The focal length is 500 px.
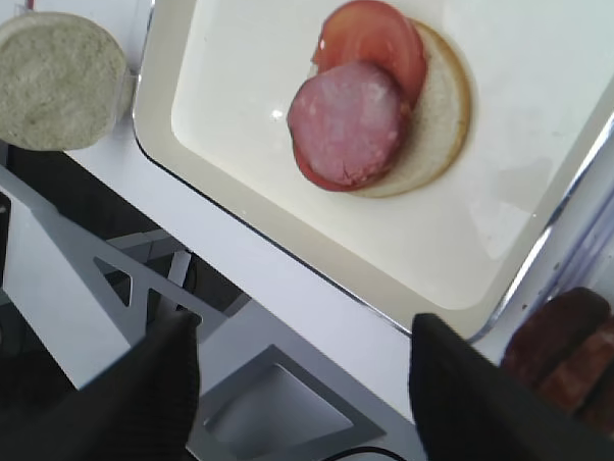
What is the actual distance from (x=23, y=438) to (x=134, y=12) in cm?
33.4

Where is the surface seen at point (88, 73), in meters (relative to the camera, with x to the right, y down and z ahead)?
(-0.142, -0.102, 0.321)

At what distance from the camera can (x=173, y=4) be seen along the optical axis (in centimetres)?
29.9

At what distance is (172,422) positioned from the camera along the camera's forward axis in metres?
0.10

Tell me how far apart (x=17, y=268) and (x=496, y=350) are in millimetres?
407

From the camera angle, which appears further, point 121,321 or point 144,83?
point 121,321

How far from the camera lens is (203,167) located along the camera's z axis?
32.1cm

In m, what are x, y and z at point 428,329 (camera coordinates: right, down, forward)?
(0.026, 0.021, 0.107)

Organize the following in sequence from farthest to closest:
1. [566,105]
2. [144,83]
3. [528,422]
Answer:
[144,83], [566,105], [528,422]

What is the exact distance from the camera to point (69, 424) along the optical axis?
0.241ft

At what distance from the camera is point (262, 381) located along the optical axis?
51.9cm

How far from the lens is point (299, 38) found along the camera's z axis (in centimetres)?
26.9

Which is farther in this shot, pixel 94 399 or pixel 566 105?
pixel 566 105

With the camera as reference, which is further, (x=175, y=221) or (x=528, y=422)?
(x=175, y=221)

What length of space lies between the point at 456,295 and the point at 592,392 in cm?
8.9

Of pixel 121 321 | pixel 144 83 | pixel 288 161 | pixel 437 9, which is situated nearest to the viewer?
pixel 437 9

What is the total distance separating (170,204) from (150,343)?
0.886 ft

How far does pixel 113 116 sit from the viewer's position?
34.7 centimetres

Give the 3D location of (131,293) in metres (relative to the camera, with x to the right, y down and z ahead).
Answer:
(-0.174, 0.062, 0.495)

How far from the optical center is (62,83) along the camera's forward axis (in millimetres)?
314

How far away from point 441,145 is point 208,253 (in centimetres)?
18.5

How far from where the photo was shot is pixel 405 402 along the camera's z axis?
0.28m

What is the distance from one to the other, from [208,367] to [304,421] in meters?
0.12
